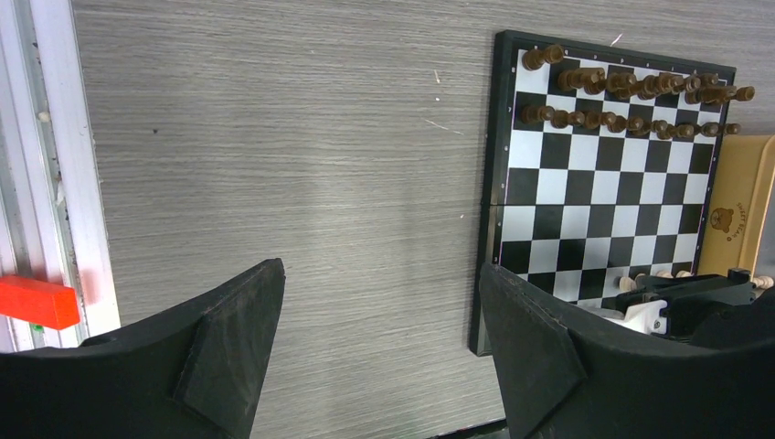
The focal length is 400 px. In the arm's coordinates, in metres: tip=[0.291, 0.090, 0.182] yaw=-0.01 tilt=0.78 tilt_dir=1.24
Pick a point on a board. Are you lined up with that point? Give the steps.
Board: at (603, 201)
Where the gripper would land if lowered straight down: (317, 214)
Offset right in the picture ≈ 0.272 m
Offset up in the picture ≈ 0.004 m
Picture right, in the arm's axes = (cos(yaw), sin(yaw)) = (cos(-0.01), sin(-0.01)) = (1.000, -0.010)
Picture up, in the arm's axes = (-sin(yaw), cos(yaw)) = (0.010, 1.000)
Move = offset right × picture right + offset up × picture up = 0.272 × (1.000, -0.010) + 0.004 × (0.010, 1.000) = (0.272, 0.001) m
Goal = tip + move = (0.291, 0.090) + (0.272, 0.001) = (0.563, 0.091) m
Distance to move = √(0.272² + 0.001²) = 0.272 m
Lined up (within 0.02 m)? 0.272 ≥ 0.02, so no
